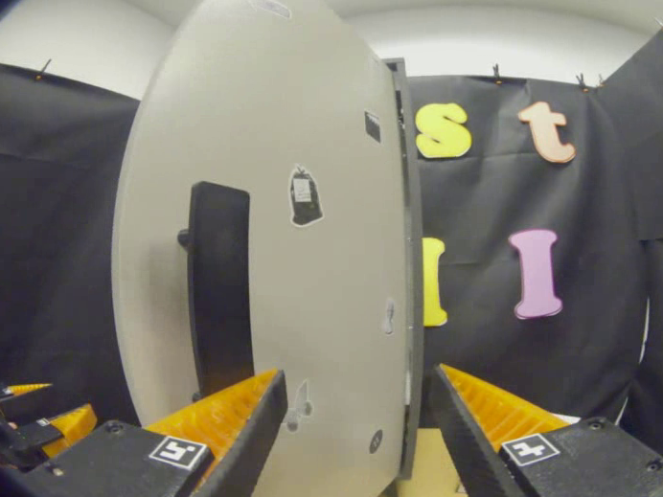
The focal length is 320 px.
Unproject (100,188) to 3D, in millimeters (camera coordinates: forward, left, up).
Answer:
(811, 793, 235)

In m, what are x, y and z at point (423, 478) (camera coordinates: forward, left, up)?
(0.483, -0.197, -0.589)

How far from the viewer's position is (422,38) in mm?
973

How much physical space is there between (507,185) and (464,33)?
0.831m

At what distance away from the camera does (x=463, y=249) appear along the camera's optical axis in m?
0.832

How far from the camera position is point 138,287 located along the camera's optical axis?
131 mm

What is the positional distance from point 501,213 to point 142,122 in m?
0.906

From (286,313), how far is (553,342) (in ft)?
2.843

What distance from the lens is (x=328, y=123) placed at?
0.923 feet

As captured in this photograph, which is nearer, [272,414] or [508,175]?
[272,414]

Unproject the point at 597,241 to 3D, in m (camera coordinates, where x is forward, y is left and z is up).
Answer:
(0.666, -0.793, 0.028)

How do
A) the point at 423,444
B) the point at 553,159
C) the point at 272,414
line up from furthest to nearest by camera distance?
the point at 553,159 → the point at 423,444 → the point at 272,414

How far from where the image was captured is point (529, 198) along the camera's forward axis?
0.778 metres

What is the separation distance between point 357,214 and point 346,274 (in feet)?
0.240

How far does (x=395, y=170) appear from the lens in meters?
0.398

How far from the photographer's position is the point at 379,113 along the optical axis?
380 mm

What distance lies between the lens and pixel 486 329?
0.767 meters

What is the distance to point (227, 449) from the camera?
78mm

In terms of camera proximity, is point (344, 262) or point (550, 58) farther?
point (550, 58)

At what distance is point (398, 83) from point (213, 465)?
55.8 cm

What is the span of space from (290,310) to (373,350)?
0.142 metres

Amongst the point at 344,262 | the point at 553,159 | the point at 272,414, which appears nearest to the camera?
the point at 272,414
